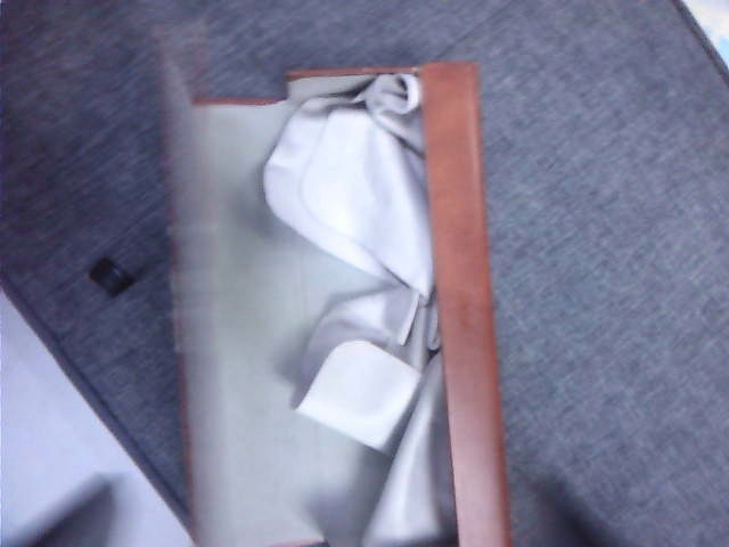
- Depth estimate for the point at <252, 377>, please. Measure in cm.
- The depth of the point at <252, 377> is 18.3cm.
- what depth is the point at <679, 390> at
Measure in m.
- The point at <679, 390> lies at roughly 0.206m from the camera.
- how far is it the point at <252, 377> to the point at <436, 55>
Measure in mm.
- Taking depth into account, the point at <252, 377> and the point at <436, 55> are 136mm apart.
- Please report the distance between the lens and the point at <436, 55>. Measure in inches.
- The distance from the camera to the point at <436, 55> is 7.6in.
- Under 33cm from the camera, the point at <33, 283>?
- yes
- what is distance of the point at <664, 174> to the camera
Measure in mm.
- The point at <664, 174> lies at roughly 206mm from the camera.
